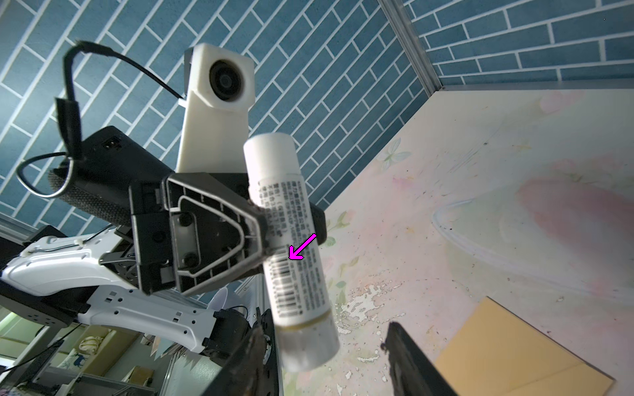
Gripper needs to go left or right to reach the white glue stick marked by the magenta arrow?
left

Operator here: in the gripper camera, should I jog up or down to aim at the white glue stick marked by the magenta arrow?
up

